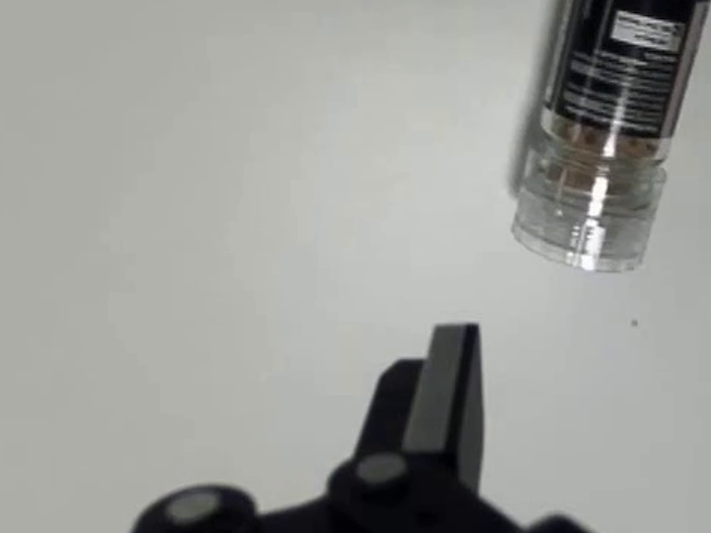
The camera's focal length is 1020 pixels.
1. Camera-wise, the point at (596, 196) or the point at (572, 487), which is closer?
point at (596, 196)
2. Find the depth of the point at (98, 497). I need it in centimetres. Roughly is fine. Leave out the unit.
41
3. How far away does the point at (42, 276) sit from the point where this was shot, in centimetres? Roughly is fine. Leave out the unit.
37
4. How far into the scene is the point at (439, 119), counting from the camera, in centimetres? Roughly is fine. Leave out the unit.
34
